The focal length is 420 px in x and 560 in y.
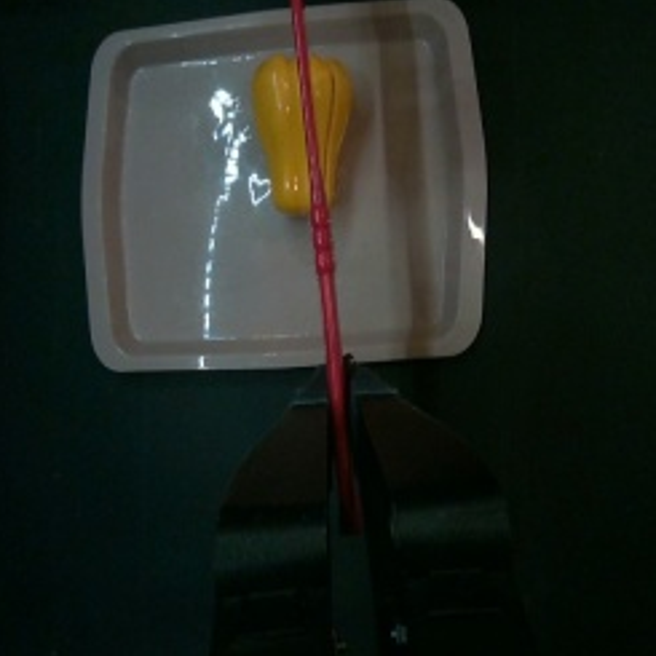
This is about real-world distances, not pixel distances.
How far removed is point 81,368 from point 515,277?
23.8 cm

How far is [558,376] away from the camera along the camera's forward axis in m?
0.211

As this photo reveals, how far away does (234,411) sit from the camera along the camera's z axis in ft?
0.745

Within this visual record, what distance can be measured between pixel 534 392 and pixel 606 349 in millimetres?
39

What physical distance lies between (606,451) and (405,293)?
0.117m

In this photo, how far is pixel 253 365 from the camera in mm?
220

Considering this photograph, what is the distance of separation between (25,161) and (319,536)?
0.856 ft

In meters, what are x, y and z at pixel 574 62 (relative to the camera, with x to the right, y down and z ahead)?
(0.126, -0.102, 0.213)

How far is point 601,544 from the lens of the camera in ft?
0.682

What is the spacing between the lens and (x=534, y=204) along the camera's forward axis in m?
0.214

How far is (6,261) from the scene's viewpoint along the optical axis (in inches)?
9.43

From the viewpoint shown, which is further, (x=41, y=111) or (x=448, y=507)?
(x=41, y=111)

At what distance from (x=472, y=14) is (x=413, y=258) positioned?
0.332 ft

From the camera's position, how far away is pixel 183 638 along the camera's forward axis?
228 millimetres

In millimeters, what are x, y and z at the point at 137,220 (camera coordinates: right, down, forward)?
(-105, -45, 232)

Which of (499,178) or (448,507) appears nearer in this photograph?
(448,507)

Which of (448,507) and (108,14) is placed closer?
(448,507)

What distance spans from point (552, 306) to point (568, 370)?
0.084ft

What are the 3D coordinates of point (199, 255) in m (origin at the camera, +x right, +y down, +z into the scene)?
(-0.070, -0.030, 0.229)

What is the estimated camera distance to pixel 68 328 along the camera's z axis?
9.27 inches

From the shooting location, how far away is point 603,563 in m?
0.208
